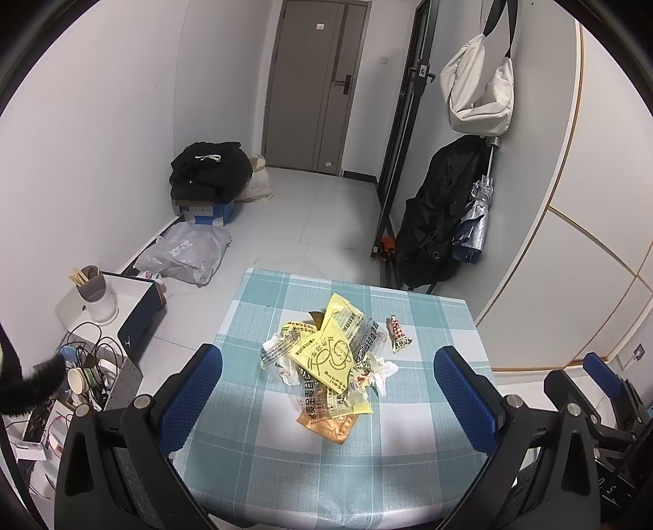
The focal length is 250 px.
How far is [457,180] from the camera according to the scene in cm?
51.7

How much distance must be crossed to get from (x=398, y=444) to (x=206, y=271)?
3.077ft

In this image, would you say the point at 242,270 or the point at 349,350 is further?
the point at 242,270

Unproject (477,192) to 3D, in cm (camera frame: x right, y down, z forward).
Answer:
(36.8, -20.8, 50.2)

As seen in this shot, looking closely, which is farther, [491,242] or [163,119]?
[163,119]

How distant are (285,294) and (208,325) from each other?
0.562m

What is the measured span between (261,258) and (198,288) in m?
0.350

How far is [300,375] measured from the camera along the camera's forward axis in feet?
0.989

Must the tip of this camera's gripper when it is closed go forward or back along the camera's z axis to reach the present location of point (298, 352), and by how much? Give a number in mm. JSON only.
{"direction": "forward", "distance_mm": 139}

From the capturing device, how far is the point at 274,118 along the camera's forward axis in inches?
83.10

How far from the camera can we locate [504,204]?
464 millimetres

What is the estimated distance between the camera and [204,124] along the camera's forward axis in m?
1.231

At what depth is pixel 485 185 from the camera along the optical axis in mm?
490

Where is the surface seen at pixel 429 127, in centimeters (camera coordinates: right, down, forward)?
(47.1, -68.0, 91.7)

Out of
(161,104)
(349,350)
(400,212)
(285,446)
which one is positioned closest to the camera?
(285,446)

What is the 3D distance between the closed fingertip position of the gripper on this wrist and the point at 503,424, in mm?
95

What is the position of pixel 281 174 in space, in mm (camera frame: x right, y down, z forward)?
(-420, -987, 2229)

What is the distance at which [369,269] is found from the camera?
1247 millimetres

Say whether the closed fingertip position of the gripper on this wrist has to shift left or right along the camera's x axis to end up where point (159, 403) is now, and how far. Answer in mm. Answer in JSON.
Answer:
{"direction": "left", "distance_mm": 54}

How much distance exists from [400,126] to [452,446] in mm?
2204

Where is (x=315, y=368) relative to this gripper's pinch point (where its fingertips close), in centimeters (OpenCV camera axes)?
(-1.1, 6.6, 13.9)

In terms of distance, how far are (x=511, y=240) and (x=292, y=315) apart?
482mm

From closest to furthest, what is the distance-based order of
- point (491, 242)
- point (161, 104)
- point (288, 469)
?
point (288, 469) → point (491, 242) → point (161, 104)

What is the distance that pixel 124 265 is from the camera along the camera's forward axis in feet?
2.759

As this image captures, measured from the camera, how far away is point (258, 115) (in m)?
2.038

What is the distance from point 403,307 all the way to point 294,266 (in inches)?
31.28

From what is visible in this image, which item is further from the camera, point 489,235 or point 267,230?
point 267,230
